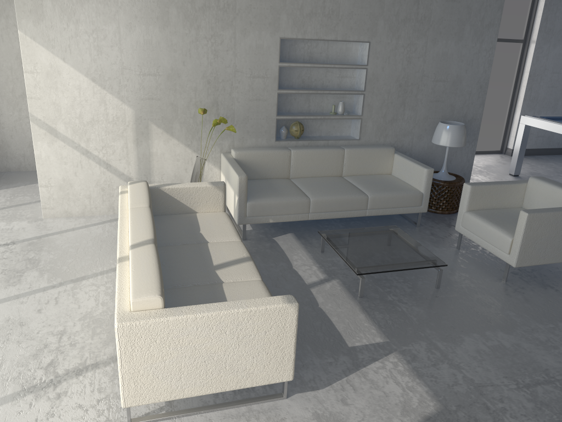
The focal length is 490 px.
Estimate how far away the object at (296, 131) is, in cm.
502.4
